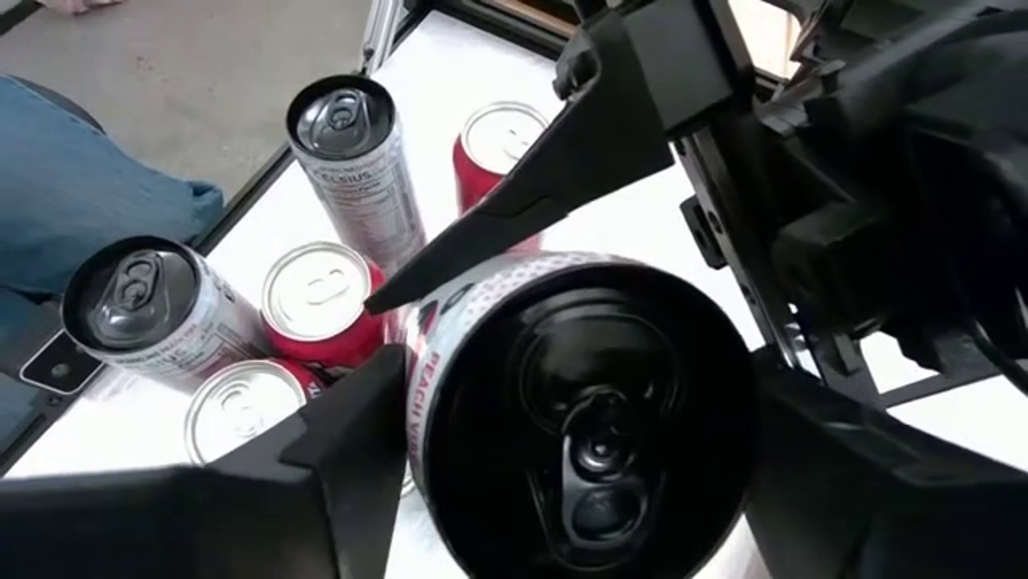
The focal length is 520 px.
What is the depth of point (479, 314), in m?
0.08
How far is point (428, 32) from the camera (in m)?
0.49
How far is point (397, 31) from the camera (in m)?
0.48
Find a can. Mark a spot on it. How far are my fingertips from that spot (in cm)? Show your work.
Where the fingertips would meet: pixel (559, 377), depth ≈ 10.9 cm
Can: pixel (341, 118), depth ≈ 25.7 cm
Forward = object depth - fingertip depth = 25.7 - 10.9 = 14.8 cm
Right of the fingertips ≈ -9.4 cm
Down from the fingertips ≈ -10.3 cm
Straight-line distance = sqrt(forward^2 + right^2 + down^2) = sqrt(14.8^2 + (-9.4)^2 + (-10.3)^2) = 20.3 cm
